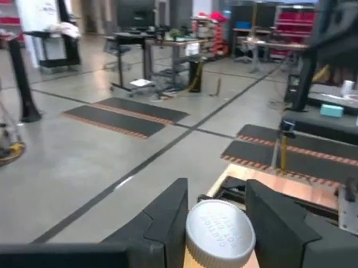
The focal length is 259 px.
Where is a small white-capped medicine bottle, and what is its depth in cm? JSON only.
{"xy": [220, 237], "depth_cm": 8.9}
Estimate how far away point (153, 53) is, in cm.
446.7
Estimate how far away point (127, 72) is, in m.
4.798
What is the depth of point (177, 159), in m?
2.511
